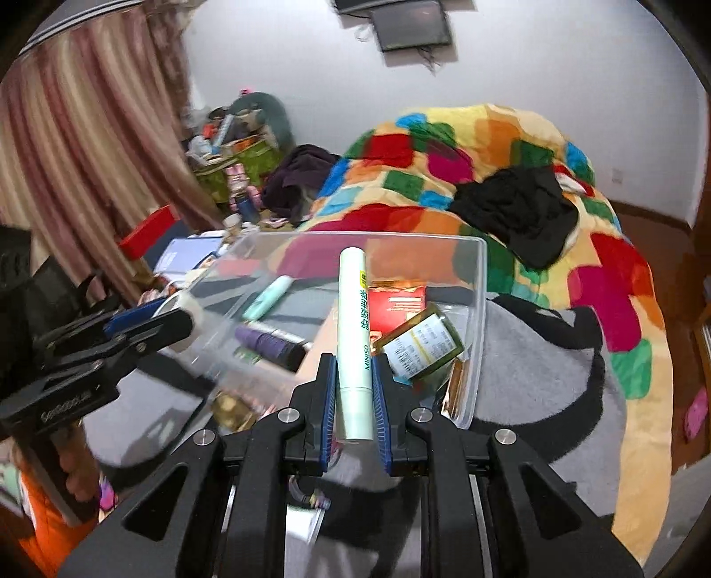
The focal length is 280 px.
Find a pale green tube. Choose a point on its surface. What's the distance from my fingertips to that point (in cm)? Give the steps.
Where the fingertips would meet: pixel (351, 370), depth ≈ 12.9 cm
Pale green tube: pixel (353, 342), depth ≈ 12.0 cm
Ahead = object depth - fingertip depth = 12.0 - 12.9 = -0.9 cm
Right of the fingertips ≈ 0.0 cm
Down from the fingertips ≈ -1.6 cm
Distance = sqrt(ahead^2 + right^2 + down^2) = sqrt((-0.9)^2 + 0.0^2 + (-1.6)^2) = 1.8 cm
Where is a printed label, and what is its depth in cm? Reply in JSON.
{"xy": [420, 344], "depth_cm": 16.9}
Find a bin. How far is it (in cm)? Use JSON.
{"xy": [478, 320], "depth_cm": 14.3}
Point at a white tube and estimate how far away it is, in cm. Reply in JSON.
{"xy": [307, 523], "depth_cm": 12.4}
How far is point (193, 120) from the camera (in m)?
1.520
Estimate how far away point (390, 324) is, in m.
0.226
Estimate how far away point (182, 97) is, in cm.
141.6
